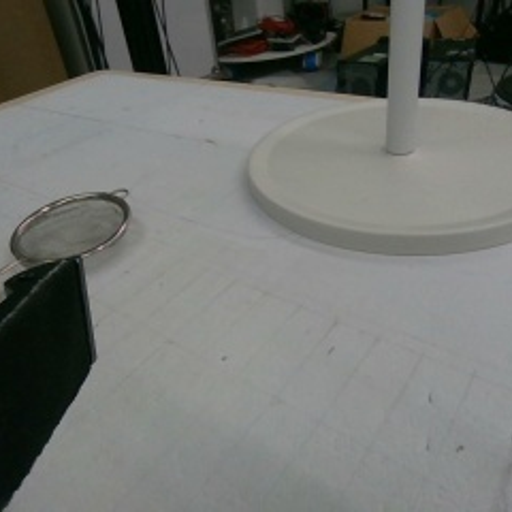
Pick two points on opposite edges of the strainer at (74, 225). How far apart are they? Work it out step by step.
Physical size: about 7.3 cm
Edges: (8, 242), (128, 212)
Size in pixels = sqrt((128 - 8)^2 + (242 - 212)^2) = 124 px
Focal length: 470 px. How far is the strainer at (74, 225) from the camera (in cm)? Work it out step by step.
Depth = focal length * physical size / size in pixels = 470 * 7.3 / 124 = 27.7 cm
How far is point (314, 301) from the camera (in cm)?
21.4
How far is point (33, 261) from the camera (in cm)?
26.5
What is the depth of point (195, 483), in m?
0.150
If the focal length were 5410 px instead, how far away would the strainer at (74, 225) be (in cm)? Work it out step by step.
Depth = focal length * physical size / size in pixels = 5410 * 7.3 / 124 = 318.5 cm
